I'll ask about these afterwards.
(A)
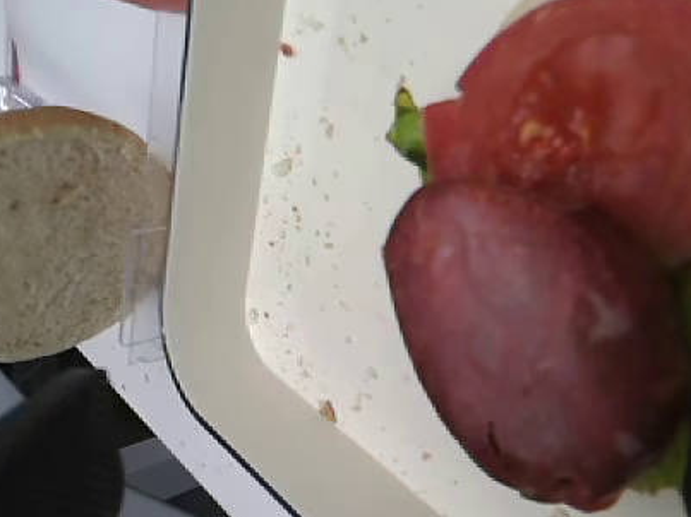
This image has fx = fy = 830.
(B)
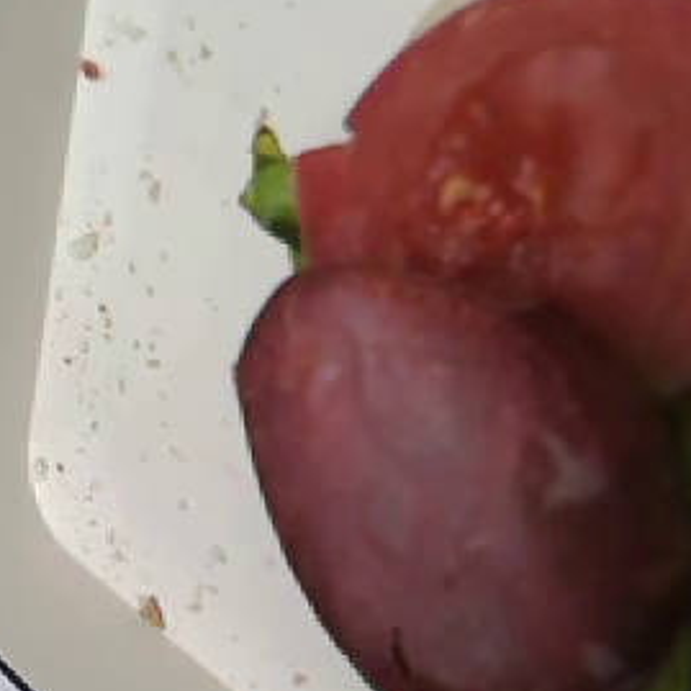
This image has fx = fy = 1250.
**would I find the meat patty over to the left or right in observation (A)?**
right

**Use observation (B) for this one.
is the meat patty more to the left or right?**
right

